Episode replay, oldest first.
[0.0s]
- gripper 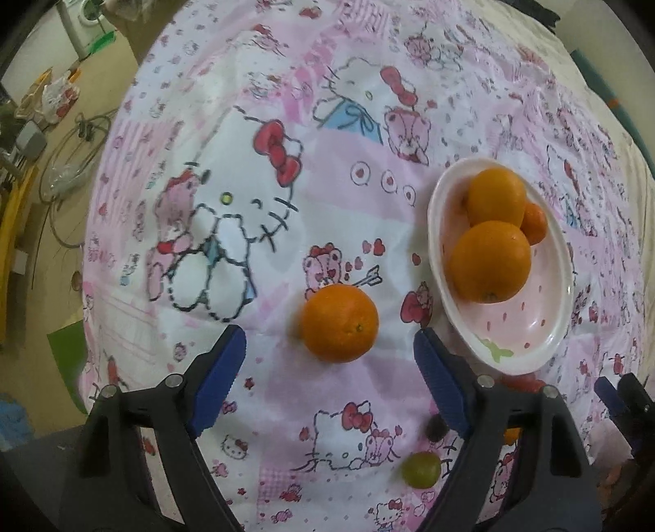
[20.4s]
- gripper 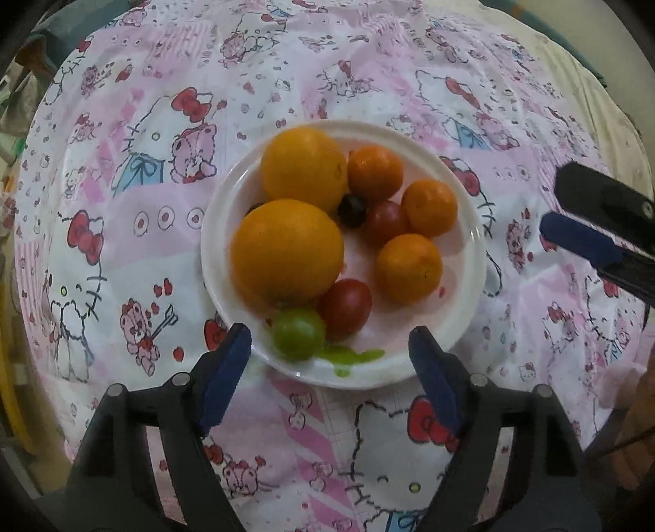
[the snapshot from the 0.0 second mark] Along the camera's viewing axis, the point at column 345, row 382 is 146 millimetres out.
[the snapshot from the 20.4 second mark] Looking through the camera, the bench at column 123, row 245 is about 139 millimetres away.
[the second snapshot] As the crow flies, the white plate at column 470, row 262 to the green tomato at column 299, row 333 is 130 millimetres.
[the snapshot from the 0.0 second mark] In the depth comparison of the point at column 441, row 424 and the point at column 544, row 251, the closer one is the point at column 441, row 424.
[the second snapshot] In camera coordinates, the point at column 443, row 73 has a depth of 246 millimetres.
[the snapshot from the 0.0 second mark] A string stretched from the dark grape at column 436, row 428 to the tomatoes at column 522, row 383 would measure 86 millimetres.
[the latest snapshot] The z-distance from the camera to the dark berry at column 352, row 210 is 171 millimetres.
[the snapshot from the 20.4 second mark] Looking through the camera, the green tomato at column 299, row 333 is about 122 millimetres away.
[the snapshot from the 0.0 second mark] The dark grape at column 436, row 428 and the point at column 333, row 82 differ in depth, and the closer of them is the dark grape at column 436, row 428.
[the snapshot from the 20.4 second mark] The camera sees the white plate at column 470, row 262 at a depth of 163 millimetres.
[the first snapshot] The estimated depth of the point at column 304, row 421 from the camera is 130 millimetres.
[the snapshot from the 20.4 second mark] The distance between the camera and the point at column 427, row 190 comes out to 160 millimetres.
